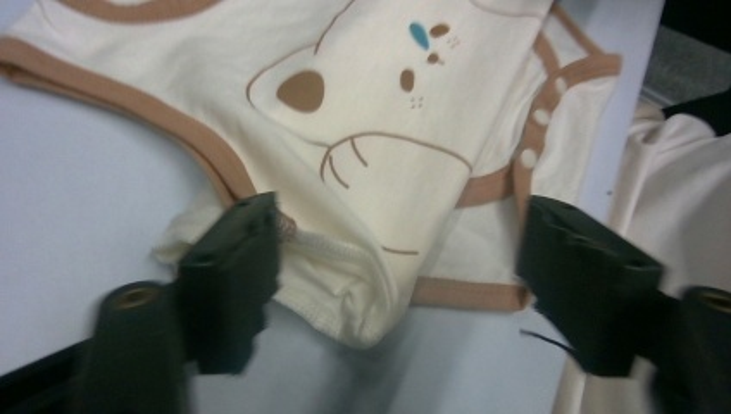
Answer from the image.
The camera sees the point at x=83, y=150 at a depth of 145 mm.
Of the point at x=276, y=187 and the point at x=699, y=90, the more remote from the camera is the point at x=699, y=90.
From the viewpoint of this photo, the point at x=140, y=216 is 138 mm away.
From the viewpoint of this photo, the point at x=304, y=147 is 160 mm away.
